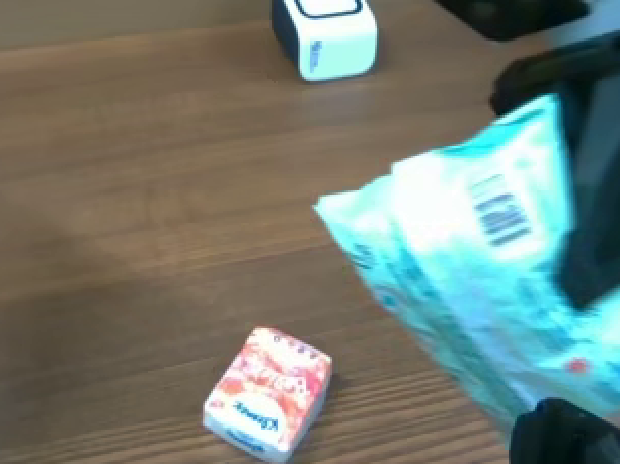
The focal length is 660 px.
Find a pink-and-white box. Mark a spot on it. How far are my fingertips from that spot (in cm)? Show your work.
Where the fingertips would meet: at (209, 433), depth ~ 9.5 cm
Pink-and-white box: at (264, 402), depth ~ 39.6 cm
Forward = object depth - fingertip depth = 39.6 - 9.5 = 30.1 cm
Right of the fingertips ~ 3.0 cm
Down from the fingertips ~ 8.8 cm
Straight-line distance = sqrt(forward**2 + right**2 + down**2) = sqrt(30.1**2 + 3.0**2 + 8.8**2) = 31.5 cm
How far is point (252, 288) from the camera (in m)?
0.492
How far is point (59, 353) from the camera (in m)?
0.449
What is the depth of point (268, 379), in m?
0.406
